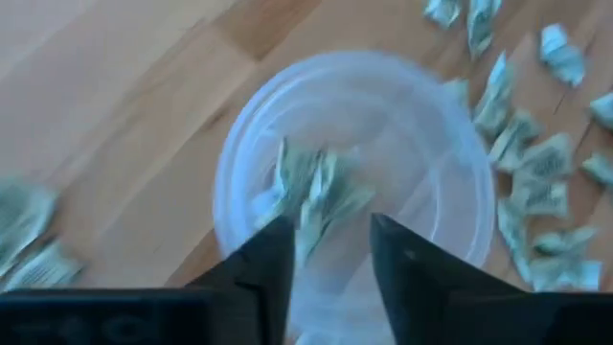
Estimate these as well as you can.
In terms of distance from the camera, does pixel x=90, y=134 exceed pixel x=280, y=310?
yes
How far off is pixel x=233, y=264 from whoever took this picture in centimeters? A rough figure will do. Write numbers in words.
seven centimetres
Measure the straight-line distance from pixel x=568, y=242 to pixel x=71, y=20. Answer in centimeters. A rough figure will do. Write numbers in words.
thirty-six centimetres
how far between pixel x=233, y=264 and pixel x=62, y=267
Answer in centimeters. A rough figure will do. Write numbers in words.
fourteen centimetres
Which one is closer to the lens, pixel x=71, y=20 or pixel x=568, y=242, in this image?
pixel x=71, y=20
How far does the camera sit from pixel x=62, y=267 in centimeters? A rough figure will do. Write numbers in words.
sixteen centimetres
From where this photo was taken, how far away is pixel x=326, y=196 in centimeters? A rough figure will do. Write numbers in words.
nineteen centimetres
